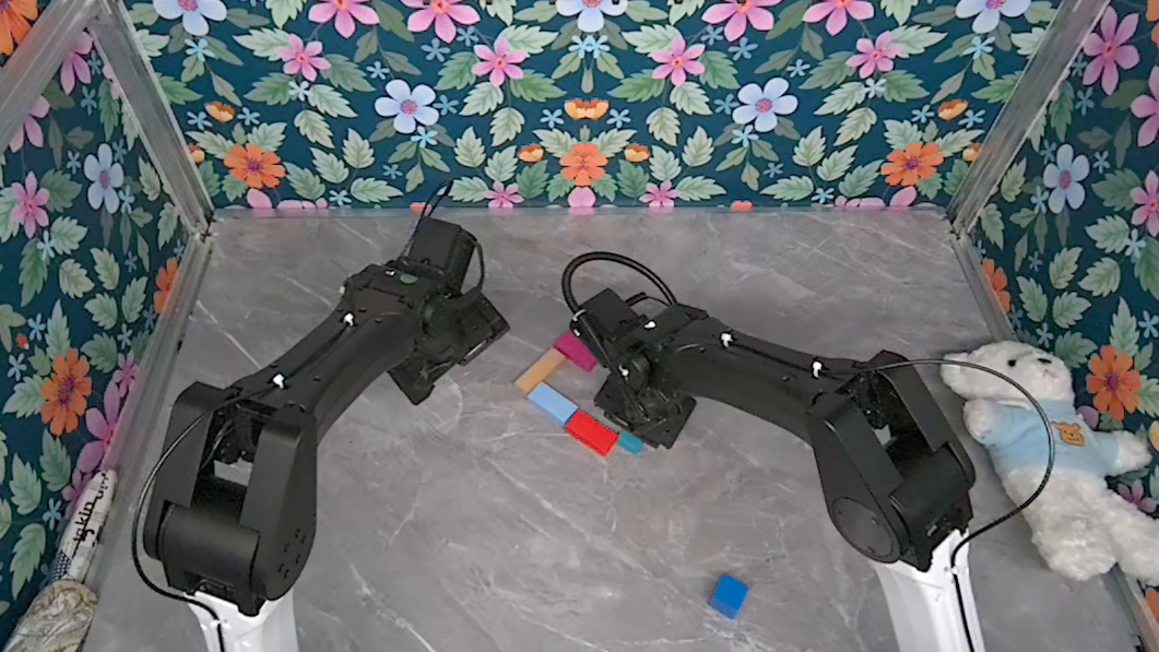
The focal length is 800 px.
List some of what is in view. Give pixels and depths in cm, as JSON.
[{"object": "magenta rectangular block", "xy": [569, 344], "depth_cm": 106.2}, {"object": "natural wood block", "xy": [553, 362], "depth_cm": 104.8}, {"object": "blue square block", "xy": [729, 597], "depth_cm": 85.9}]
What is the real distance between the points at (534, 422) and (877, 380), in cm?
49.7
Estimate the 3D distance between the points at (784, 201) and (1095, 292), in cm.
42.7
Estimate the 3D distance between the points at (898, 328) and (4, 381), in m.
1.09
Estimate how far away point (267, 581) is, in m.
0.51
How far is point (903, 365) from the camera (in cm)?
58.2
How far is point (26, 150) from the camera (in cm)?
88.4
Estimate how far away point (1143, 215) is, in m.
0.91
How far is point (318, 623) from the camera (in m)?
0.85
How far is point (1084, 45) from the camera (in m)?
1.00
